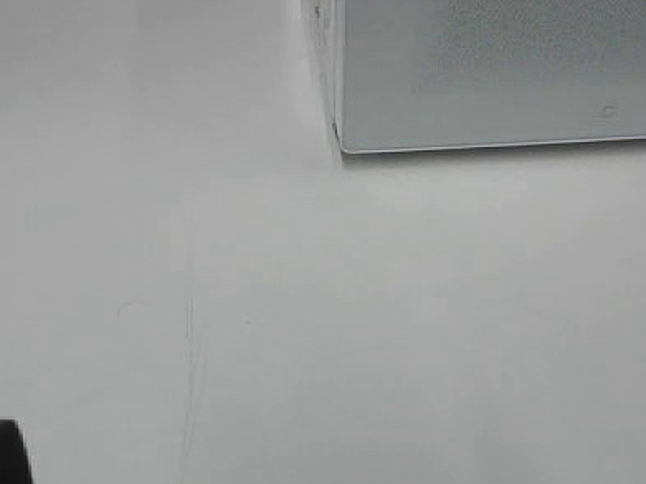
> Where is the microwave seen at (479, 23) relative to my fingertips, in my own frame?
The move is 72 mm right, 33 mm up and 391 mm forward.
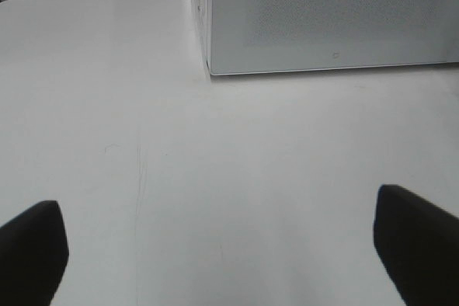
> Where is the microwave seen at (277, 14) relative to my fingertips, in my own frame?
The move is 75 mm right, 33 mm up and 392 mm forward.
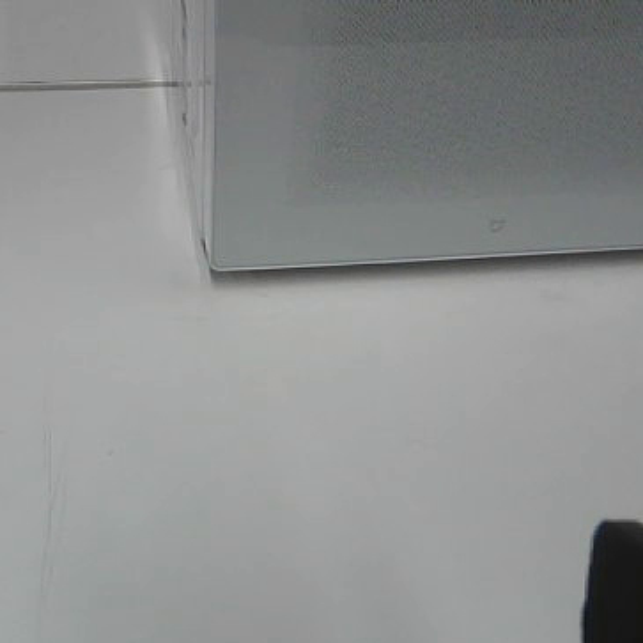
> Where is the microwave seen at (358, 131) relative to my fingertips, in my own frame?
The move is 70 mm right, 34 mm up and 378 mm forward.
